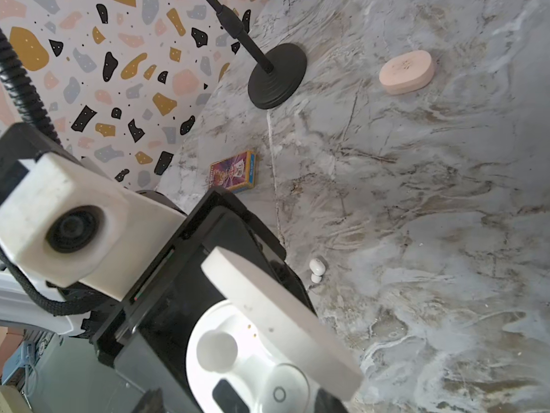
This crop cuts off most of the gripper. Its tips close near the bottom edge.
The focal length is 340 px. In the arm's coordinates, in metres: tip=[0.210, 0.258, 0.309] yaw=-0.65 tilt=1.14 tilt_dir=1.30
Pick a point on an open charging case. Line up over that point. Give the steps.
Open charging case: at (204, 373)
Spot straight below the gripper: (274, 408)
Offset right in the picture ≈ -0.027 m
Offset up in the picture ≈ 0.011 m
Picture right, in the arm's axes = (cos(yaw), sin(yaw)) = (cos(-0.65), sin(-0.65)) = (0.796, -0.605)
Picture up, in the arm's axes = (-sin(yaw), cos(yaw)) = (0.605, 0.796)
Move = offset right × picture right + offset up × picture up = -0.027 × (0.796, -0.605) + 0.011 × (0.605, 0.796) = (-0.015, 0.025) m
Target = tip + move = (0.210, 0.258) + (-0.015, 0.025) = (0.195, 0.283) m
Distance to move = √((-0.015)² + 0.025²) = 0.029 m
Lined up before the move (within 0.02 m)? 0.029 ≥ 0.02, so no
